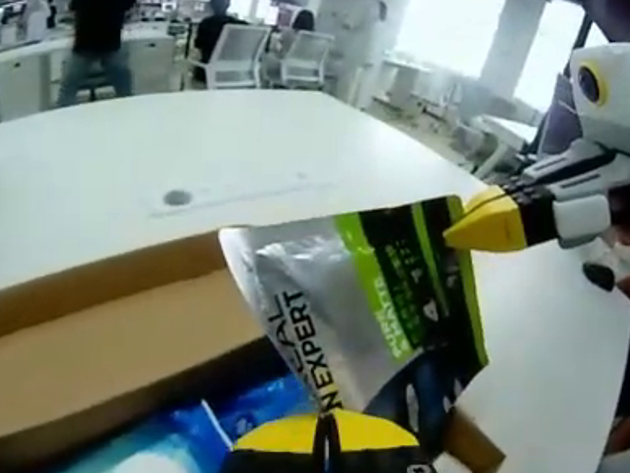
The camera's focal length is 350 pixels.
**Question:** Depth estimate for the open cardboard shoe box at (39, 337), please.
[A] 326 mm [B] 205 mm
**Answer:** B

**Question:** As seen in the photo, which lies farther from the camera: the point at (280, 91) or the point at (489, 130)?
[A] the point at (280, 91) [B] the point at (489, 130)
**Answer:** B

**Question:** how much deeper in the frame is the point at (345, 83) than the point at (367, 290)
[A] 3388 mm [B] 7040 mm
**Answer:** A

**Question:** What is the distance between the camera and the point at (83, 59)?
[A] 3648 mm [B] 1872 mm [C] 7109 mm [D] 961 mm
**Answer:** B

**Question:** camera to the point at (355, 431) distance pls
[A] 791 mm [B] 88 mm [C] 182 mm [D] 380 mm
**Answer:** B

